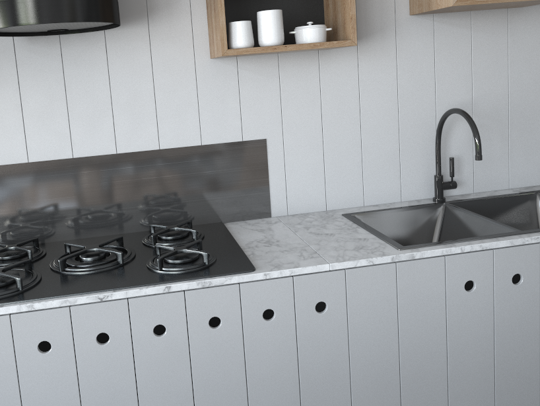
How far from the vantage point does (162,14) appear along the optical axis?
77.3 inches

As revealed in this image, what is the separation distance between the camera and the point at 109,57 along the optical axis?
195 centimetres

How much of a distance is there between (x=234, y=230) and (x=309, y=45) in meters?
0.69

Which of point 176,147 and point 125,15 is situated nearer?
point 125,15

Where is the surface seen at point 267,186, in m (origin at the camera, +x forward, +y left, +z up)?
(2.19, 0.01, 0.06)

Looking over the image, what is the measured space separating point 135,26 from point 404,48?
1005mm

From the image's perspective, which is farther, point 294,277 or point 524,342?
point 524,342

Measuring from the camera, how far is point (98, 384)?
5.21 ft

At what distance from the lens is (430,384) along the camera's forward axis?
1847mm

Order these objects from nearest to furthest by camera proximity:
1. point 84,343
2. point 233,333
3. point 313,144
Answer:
point 84,343
point 233,333
point 313,144

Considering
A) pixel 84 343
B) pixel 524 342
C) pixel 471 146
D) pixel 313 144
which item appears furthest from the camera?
pixel 471 146

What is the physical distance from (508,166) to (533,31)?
0.53 metres

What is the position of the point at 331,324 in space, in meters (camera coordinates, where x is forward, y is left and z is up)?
(1.73, -0.17, -0.34)

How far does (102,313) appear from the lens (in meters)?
1.55

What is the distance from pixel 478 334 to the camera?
1.85 meters

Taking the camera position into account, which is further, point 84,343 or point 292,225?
point 292,225

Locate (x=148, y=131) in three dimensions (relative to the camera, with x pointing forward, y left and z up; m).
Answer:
(2.04, 0.43, 0.25)

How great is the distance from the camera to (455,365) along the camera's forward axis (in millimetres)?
1854

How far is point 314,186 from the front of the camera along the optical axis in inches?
88.1

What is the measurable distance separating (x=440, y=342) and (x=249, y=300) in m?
0.60

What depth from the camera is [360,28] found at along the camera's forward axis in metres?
2.15

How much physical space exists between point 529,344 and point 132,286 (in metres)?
1.22

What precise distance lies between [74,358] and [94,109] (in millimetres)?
854
